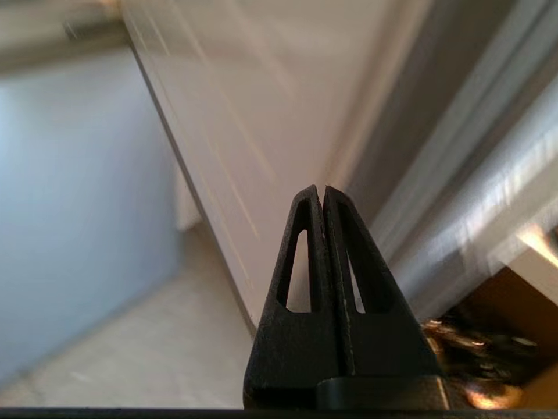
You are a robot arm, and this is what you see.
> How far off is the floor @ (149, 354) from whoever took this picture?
about 41.9 in
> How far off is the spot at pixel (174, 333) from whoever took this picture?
about 43.7 in
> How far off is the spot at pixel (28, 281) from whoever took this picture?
about 29.5 in
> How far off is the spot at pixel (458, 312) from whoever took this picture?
about 45.8 in
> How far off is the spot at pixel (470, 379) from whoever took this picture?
about 44.5 in
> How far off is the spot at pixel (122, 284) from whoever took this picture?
about 39.4 in
